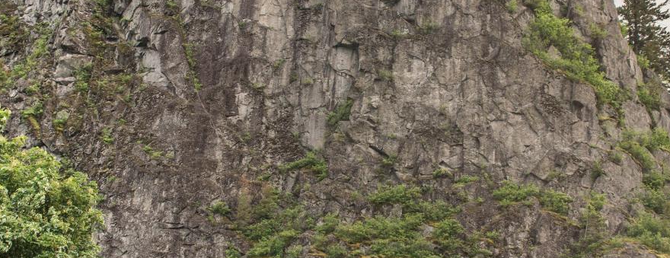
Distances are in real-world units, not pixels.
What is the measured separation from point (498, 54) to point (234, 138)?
512 inches

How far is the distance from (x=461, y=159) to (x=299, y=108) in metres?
7.90

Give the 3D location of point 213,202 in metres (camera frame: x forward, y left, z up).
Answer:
(38.34, 5.17, -3.14)

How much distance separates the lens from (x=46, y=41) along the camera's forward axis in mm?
43960

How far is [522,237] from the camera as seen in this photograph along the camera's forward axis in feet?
119

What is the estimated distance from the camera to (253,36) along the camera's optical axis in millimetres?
43291

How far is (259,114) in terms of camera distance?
41.6m

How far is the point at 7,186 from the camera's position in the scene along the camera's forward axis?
936 inches

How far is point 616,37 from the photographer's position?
152ft

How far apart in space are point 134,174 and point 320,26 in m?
11.7

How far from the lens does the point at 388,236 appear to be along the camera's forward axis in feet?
119

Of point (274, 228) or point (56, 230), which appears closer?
point (56, 230)

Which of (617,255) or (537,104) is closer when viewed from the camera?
(617,255)

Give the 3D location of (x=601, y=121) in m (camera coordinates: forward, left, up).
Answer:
(41.47, -12.25, 0.35)

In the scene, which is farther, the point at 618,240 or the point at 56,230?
the point at 618,240

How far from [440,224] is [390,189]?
2.91m

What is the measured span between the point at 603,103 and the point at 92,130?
2368 cm

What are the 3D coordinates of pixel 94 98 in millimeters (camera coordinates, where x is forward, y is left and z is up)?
(41552, 11153, 1410)

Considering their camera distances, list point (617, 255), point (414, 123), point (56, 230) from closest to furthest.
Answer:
point (56, 230), point (617, 255), point (414, 123)

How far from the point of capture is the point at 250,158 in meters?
40.2

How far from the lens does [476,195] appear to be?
38.2 meters

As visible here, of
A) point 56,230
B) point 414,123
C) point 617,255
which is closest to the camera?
point 56,230

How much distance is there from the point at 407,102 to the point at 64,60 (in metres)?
16.3
